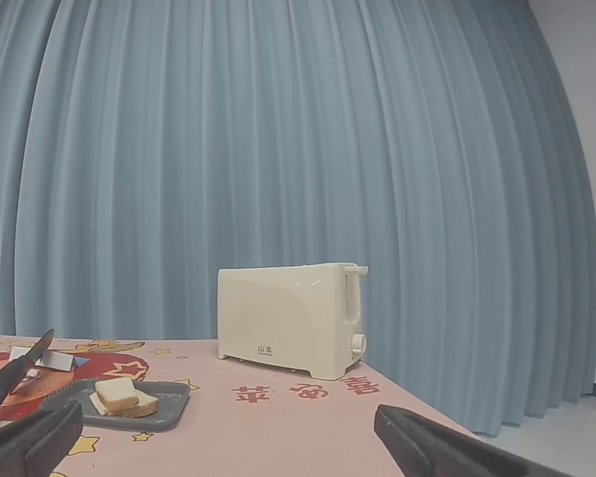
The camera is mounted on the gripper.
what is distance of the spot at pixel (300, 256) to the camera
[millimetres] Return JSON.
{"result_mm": 1200}
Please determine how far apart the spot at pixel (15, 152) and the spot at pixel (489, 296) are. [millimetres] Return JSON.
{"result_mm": 2213}
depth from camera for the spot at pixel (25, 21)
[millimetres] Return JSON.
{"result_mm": 1022}
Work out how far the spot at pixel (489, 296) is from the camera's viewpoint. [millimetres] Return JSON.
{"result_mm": 1328}
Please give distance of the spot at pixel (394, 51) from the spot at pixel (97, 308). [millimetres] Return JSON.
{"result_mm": 1757}
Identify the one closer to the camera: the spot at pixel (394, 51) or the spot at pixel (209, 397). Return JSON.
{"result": "spot at pixel (209, 397)"}
